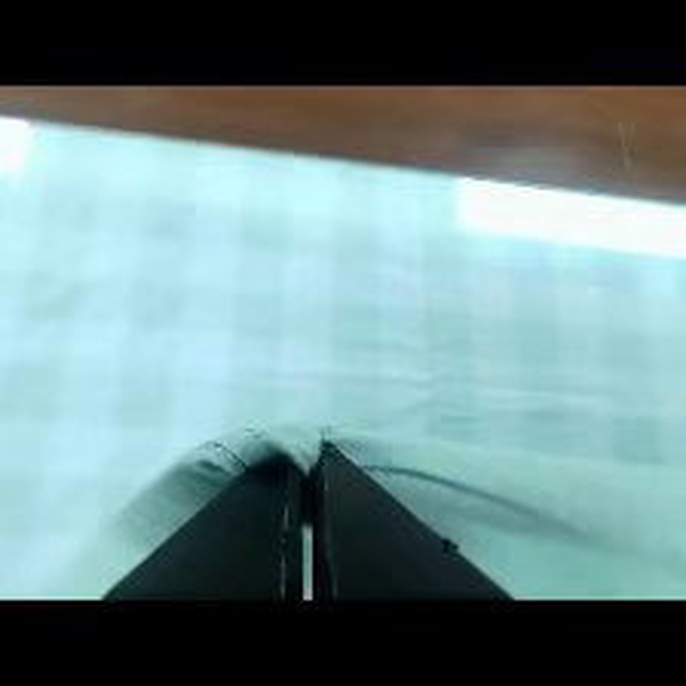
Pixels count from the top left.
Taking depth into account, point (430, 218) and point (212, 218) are 0.186 meters apart.
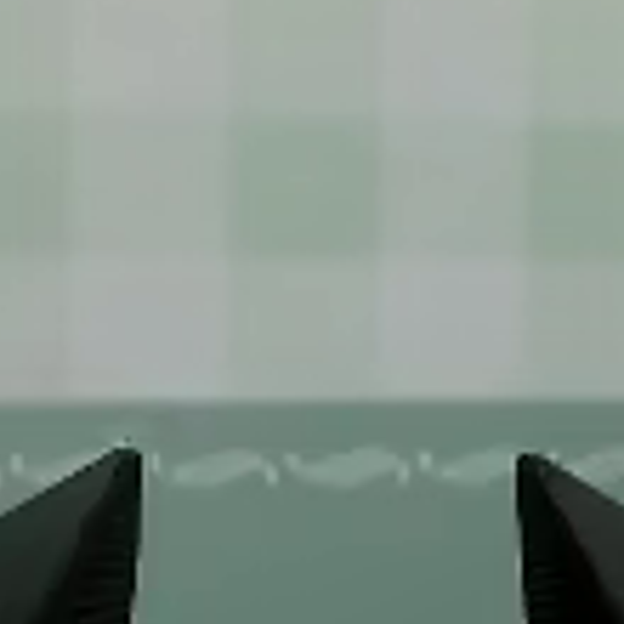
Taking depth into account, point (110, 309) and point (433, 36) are 0.109 meters apart.
